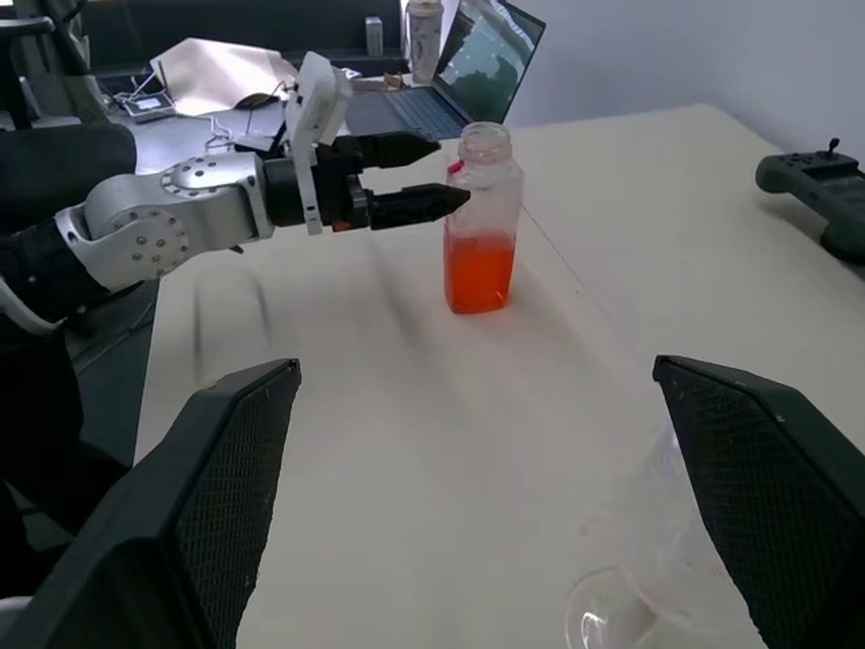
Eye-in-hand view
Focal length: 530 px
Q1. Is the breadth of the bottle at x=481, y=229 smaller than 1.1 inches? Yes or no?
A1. no

